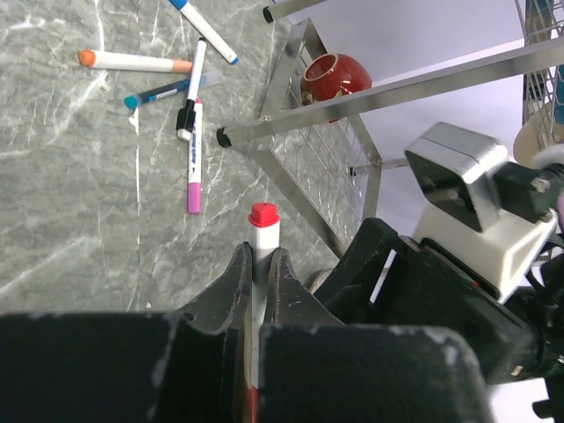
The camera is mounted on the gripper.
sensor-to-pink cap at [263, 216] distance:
5 in
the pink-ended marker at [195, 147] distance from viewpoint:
14 in
